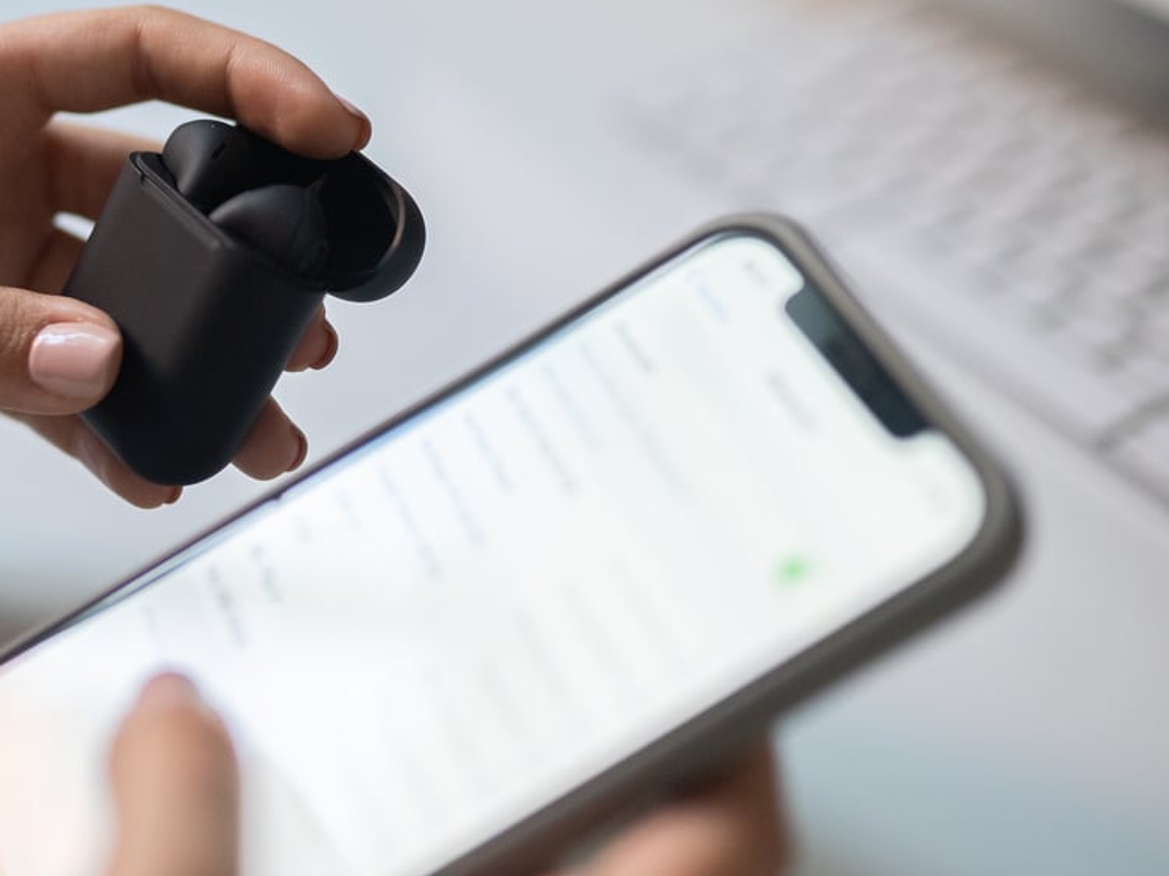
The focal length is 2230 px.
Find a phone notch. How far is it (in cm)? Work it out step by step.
Position in the image: (855, 361)
Endpoints: (796, 293), (917, 434)
Apparent span = √((917 - 796)² + (434 - 293)²) = 186 px
Physical span ≈ 3.3 cm
Distance = focal length · physical span / apparent span = 2230 · 3.3 / 186 = 39.6 cm
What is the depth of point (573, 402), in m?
0.42
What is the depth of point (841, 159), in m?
0.55
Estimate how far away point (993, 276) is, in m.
0.52
